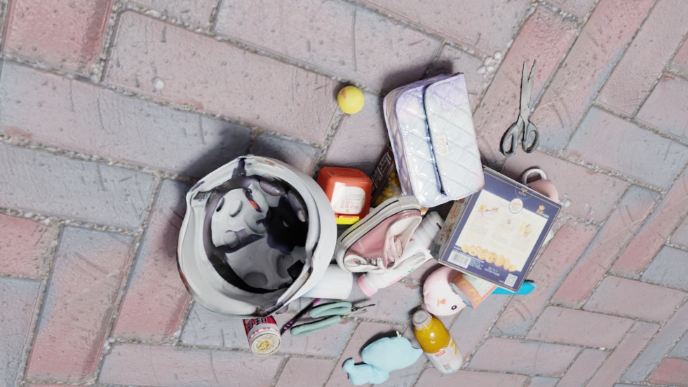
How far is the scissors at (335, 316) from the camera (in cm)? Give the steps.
Opposite edges: (291, 335), (374, 303)
True size across the view ≈ 16.8 cm
Apparent size = √((374 − 291)² + (335 − 303)²) = 89 px
Focal length ≈ 640 px
Distance from the camera = focal length × true size / apparent size = 640 × 16.8 / 89 = 120.8 cm
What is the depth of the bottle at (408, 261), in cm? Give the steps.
Opposite edges: (364, 295), (443, 222)
True size across the view ≈ 19.6 cm
Apparent size = √((443 − 364)² + (295 − 222)²) = 108 px
Distance from the camera = focal length × true size / apparent size = 640 × 19.6 / 108 = 116.1 cm
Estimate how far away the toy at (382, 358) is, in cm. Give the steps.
Opposite edges: (349, 380), (411, 341)
True size across the view ≈ 15.3 cm
Apparent size = √((411 − 349)² + (380 − 341)²) = 73 px
Distance from the camera = focal length × true size / apparent size = 640 × 15.3 / 73 = 134.1 cm
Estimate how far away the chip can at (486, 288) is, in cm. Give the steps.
Opposite edges: (450, 284), (553, 235)
True size across the view ≈ 22.1 cm
Apparent size = √((553 − 450)² + (284 − 235)²) = 114 px
Distance from the camera = focal length × true size / apparent size = 640 × 22.1 / 114 = 124.1 cm
